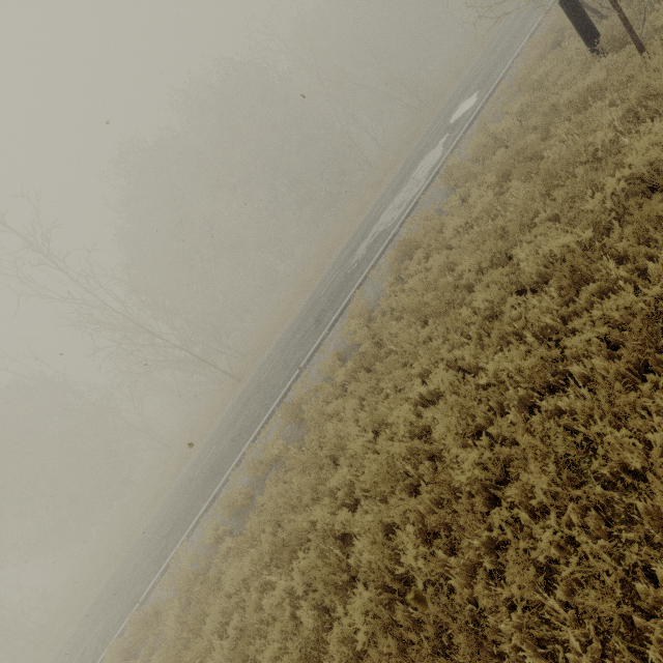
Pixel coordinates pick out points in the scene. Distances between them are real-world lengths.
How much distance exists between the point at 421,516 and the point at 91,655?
48.5 feet

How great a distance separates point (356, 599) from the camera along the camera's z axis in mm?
3938

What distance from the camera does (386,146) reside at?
33.6 m

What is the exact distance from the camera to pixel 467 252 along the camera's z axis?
7.41 meters

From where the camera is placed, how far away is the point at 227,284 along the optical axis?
34250 mm

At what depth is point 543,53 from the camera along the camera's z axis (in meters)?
11.0

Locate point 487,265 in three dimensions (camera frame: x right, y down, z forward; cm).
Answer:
(304, -128, 647)

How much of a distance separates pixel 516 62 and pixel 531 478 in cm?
1765

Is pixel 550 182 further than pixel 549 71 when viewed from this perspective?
No

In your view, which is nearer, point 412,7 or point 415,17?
point 412,7

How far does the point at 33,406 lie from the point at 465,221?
33.8 m

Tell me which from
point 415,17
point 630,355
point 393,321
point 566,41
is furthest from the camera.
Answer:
point 415,17

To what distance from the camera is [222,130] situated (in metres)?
30.1

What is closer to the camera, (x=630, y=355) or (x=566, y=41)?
(x=630, y=355)

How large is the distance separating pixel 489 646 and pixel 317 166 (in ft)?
112

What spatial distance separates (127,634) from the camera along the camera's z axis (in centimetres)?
1046

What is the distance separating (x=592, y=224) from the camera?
4.80m

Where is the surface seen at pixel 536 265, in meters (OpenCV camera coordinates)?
(3.29, -1.06, 5.33)

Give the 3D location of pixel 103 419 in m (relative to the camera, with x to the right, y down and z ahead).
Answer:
(-18.22, 6.98, 26.44)

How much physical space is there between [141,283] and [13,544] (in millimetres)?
19600

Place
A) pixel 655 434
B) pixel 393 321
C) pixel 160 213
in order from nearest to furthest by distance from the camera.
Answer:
pixel 655 434 → pixel 393 321 → pixel 160 213

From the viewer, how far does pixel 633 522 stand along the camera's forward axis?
9.52ft

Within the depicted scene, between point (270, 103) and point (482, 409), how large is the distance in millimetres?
34497
